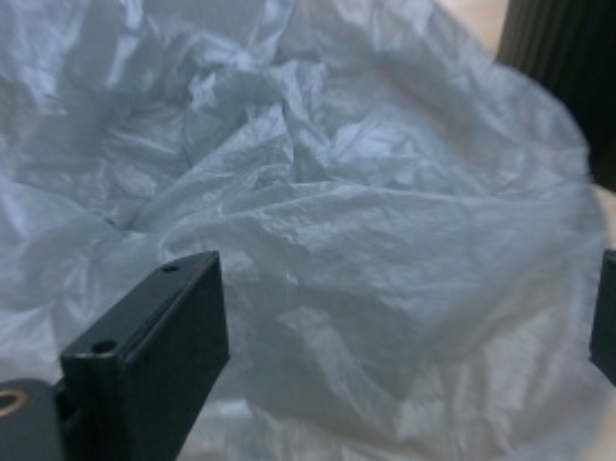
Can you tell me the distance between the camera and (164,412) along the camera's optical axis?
0.075 meters

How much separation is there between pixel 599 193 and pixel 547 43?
2.82 inches

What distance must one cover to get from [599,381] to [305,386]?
0.322ft

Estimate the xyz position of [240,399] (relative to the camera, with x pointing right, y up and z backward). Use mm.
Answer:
(-20, -51, -147)

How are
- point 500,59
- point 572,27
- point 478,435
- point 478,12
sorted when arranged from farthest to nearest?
point 478,12, point 500,59, point 572,27, point 478,435

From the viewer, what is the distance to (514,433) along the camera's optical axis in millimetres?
140

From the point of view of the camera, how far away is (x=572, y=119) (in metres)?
0.206

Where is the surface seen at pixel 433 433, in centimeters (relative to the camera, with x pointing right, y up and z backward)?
(3.7, -6.0, -13.8)

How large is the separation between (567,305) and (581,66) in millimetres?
103

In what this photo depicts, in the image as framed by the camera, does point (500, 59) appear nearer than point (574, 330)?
No

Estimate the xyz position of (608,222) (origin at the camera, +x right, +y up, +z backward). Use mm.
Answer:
(129, 4, -194)

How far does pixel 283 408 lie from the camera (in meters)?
0.147

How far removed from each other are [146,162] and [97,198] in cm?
2.5

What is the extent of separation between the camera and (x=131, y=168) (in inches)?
8.70

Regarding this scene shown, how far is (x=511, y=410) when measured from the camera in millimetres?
143

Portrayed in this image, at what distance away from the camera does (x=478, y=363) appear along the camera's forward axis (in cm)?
15.6

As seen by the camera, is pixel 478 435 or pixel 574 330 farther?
pixel 574 330

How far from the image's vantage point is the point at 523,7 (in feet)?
0.726

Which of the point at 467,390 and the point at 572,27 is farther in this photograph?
the point at 572,27

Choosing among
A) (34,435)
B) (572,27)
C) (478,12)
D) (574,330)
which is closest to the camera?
(34,435)

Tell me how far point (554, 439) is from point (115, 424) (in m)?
0.132

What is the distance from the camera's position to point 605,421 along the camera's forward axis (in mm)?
143
